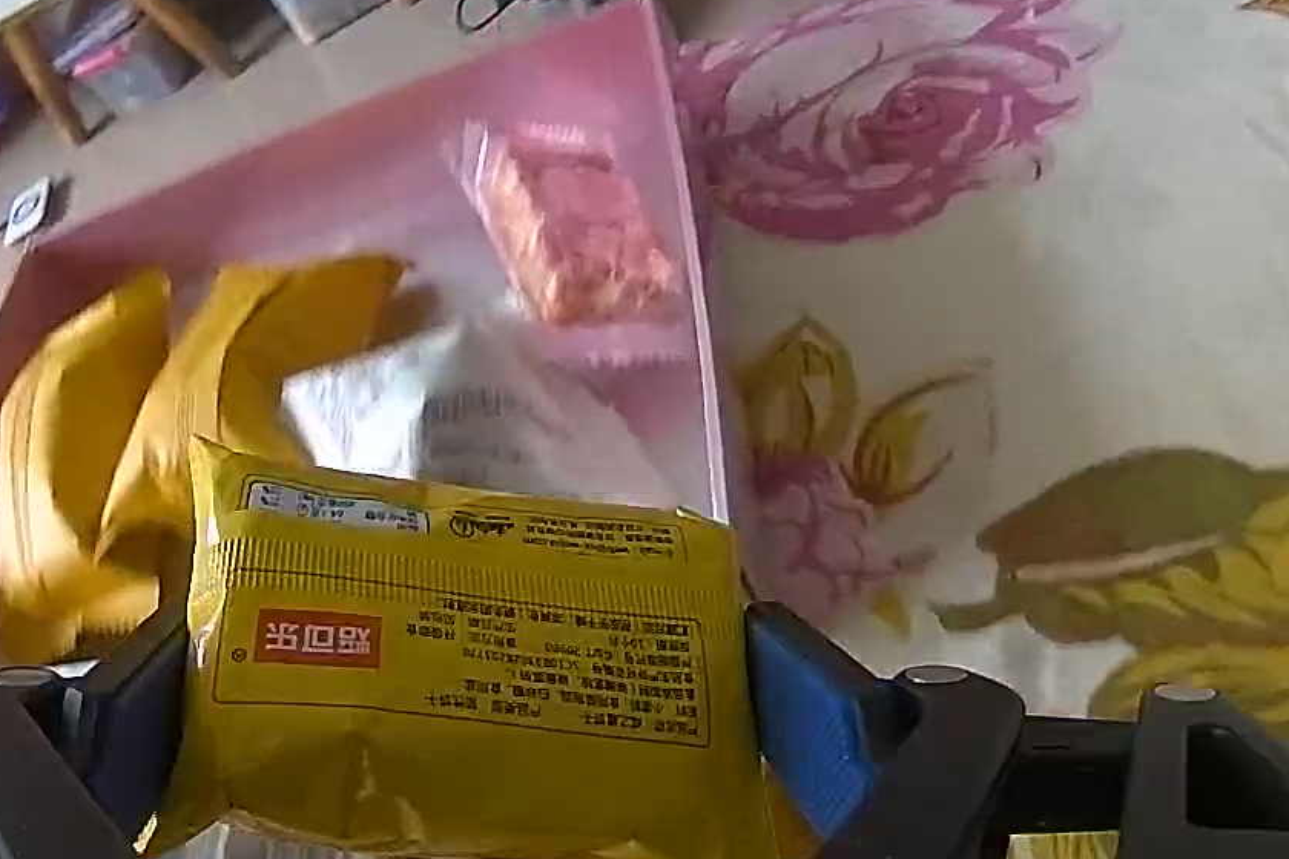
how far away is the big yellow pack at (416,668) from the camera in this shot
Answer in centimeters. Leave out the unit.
11.7
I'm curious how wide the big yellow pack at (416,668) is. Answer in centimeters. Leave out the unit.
4.0
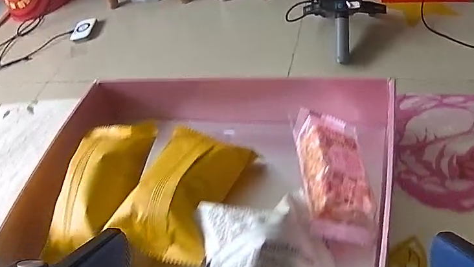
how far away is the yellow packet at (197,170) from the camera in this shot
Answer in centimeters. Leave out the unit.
30.2
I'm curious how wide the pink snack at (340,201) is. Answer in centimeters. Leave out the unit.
3.9
